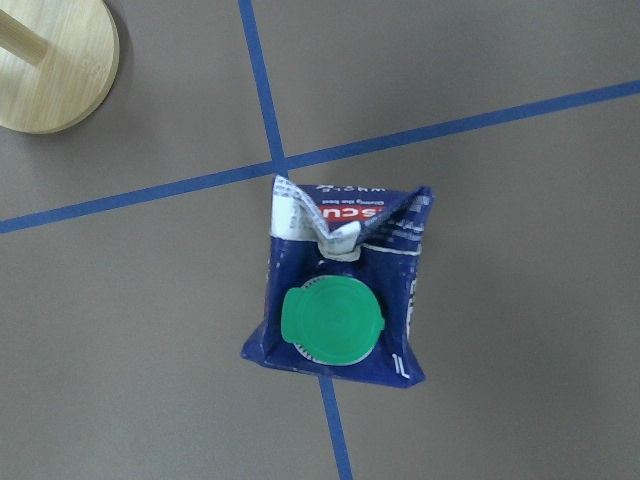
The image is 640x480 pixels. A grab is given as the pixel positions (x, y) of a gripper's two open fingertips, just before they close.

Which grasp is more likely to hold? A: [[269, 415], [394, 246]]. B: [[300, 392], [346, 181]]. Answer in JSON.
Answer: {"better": "B", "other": "finger_hits_object"}

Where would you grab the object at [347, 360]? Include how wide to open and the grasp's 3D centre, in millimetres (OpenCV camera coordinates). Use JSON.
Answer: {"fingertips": [[244, 276], [434, 285]], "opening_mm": 75, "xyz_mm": [7, 15, 184]}

